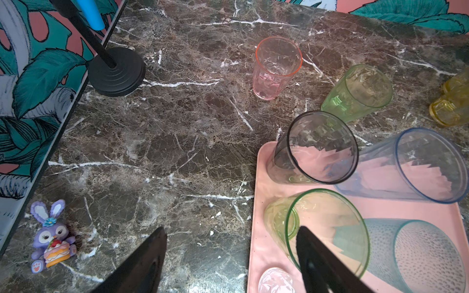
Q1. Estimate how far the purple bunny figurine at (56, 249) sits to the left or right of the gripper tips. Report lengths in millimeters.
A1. 245 to the left

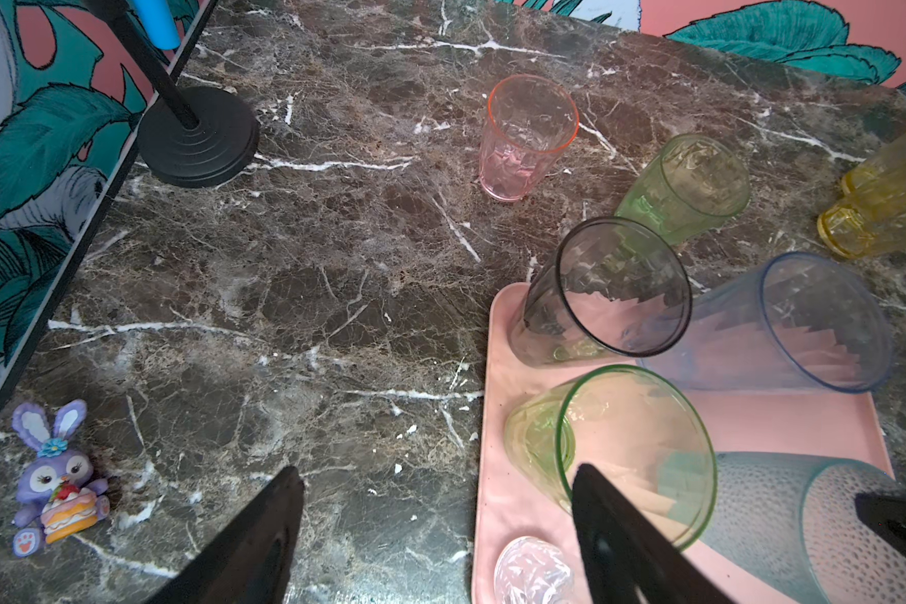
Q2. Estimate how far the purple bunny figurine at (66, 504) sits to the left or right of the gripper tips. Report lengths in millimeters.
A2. 243 to the left

